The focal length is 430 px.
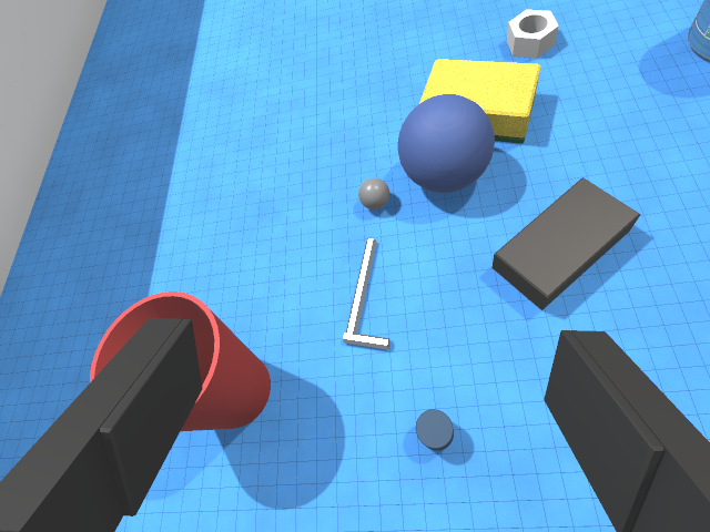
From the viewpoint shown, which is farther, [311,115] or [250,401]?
[311,115]

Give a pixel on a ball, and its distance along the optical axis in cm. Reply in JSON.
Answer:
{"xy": [446, 143], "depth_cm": 30.1}

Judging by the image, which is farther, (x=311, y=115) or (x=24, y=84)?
(x=24, y=84)

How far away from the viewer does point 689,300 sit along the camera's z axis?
0.931ft

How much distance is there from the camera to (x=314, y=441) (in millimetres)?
297

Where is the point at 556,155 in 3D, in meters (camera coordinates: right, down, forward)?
(0.166, -0.091, 0.354)

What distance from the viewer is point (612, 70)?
14.91 inches

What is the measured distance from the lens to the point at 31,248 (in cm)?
44.1

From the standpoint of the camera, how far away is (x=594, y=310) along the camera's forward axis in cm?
29.4

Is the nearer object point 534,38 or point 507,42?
point 534,38

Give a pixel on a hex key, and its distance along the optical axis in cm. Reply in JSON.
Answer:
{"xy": [358, 303], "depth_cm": 32.7}

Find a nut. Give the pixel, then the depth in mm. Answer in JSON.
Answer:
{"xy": [531, 41], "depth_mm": 391}

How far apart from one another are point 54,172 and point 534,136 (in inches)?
19.95

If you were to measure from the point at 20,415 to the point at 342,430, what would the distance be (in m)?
0.28

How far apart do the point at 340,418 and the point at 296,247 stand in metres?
0.15

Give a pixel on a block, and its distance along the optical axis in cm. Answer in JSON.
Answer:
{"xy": [564, 242], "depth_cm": 29.3}

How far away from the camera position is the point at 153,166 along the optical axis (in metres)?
0.45

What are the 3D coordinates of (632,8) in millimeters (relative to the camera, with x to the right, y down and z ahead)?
(262, -243, 405)

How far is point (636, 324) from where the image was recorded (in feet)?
0.93

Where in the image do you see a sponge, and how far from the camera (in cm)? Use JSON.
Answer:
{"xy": [490, 91], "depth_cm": 35.5}

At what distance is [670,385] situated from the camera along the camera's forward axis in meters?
0.27

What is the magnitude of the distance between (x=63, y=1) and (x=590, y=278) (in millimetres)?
689

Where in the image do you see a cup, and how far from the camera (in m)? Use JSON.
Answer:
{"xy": [231, 369], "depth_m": 0.247}
